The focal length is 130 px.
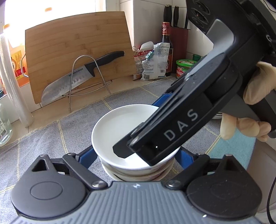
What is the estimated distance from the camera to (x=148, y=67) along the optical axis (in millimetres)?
478

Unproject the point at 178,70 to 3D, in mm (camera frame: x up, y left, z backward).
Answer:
(192, -176, -503)

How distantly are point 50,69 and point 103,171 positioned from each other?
31.5cm

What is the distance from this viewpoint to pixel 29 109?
1.132ft

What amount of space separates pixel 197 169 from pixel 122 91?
0.39 metres

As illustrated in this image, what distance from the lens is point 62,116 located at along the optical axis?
0.34m

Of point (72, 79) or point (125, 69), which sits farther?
point (125, 69)

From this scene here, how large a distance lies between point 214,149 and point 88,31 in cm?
47.9

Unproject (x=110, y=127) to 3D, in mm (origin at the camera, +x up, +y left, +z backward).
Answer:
(-17, 37, -182)

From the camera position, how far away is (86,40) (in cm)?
32.7

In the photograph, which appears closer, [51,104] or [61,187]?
[61,187]

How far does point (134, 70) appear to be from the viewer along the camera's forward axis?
1.412ft

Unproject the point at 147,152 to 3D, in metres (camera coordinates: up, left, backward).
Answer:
(-0.020, -0.006, -0.068)

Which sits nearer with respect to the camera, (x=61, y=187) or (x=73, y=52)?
(x=61, y=187)

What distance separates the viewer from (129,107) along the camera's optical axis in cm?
19.6

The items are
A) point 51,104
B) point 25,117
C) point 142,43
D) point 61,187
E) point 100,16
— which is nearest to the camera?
point 61,187

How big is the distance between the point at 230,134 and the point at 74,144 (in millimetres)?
283

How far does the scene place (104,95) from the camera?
416mm

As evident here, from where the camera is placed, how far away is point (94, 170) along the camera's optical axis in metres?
0.21

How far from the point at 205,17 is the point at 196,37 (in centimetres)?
54.5

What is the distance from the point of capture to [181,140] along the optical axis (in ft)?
0.21

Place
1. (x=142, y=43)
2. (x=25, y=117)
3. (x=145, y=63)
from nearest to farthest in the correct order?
1. (x=25, y=117)
2. (x=145, y=63)
3. (x=142, y=43)

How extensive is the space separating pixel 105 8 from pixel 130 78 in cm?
35.3
